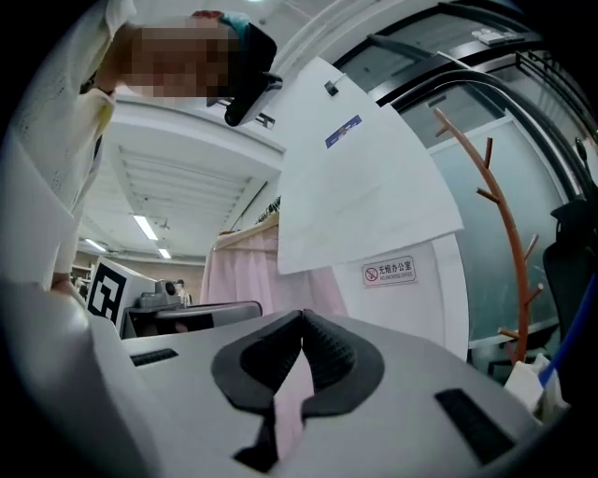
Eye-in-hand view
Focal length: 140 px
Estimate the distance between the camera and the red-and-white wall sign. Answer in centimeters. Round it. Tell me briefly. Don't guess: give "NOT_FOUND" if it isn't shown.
Somewhere near 57 cm.
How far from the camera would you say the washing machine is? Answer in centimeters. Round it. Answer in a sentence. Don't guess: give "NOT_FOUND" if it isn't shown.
NOT_FOUND
